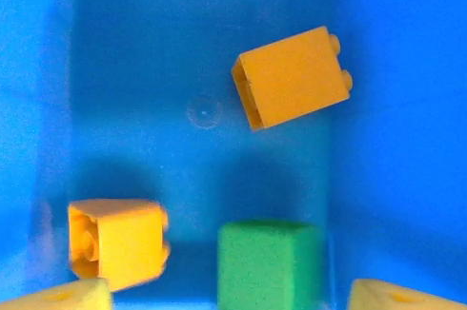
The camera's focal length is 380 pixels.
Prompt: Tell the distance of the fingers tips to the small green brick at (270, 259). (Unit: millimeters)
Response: approx 49 millimeters

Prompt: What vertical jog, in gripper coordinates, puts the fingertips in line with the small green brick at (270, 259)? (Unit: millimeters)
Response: In the gripper's frame, the vertical correction needed to align with the small green brick at (270, 259) is 30 millimeters down.

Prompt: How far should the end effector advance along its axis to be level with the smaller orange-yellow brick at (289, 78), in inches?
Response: 3.2 inches in the pointing direction.

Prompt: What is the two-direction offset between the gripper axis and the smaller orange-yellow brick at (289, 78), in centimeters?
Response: To center the smaller orange-yellow brick at (289, 78) on the tool axis, the gripper moves 2.3 centimeters to the right and 2.6 centimeters up.

